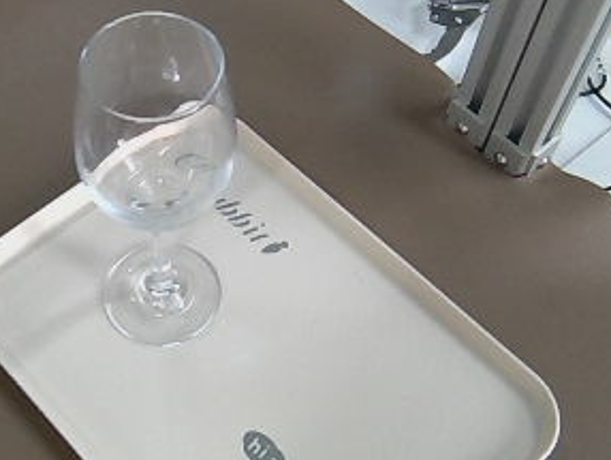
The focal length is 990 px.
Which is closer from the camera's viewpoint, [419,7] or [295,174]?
[295,174]

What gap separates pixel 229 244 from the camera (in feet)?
2.00

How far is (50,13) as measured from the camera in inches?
27.75

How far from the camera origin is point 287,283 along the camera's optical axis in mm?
597

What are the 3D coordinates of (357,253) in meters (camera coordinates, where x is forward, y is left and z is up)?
(0.614, -0.031, -0.015)

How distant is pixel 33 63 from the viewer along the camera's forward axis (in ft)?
2.22

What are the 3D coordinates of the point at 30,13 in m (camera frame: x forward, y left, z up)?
(0.703, 0.198, 0.156)

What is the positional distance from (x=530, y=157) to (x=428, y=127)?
72mm

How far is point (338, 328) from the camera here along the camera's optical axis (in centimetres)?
58.4

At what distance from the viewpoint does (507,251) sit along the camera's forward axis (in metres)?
0.63

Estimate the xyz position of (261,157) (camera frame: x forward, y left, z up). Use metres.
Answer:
(0.645, 0.029, 0.047)

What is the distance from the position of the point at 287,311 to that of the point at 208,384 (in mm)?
67

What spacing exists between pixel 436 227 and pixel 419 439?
0.14 meters

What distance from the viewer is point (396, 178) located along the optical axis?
64.9cm

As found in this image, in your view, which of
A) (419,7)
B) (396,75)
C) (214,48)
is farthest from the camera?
(419,7)

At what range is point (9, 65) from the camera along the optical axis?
675 millimetres

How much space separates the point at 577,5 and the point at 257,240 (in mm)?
219

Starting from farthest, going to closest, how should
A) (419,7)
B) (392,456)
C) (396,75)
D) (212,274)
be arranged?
(419,7)
(396,75)
(212,274)
(392,456)

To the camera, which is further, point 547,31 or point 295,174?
point 295,174

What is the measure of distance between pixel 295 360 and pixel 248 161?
5.69 inches

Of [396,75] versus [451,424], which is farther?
[396,75]

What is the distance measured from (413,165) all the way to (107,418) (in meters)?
0.26

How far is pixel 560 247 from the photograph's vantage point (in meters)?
0.63
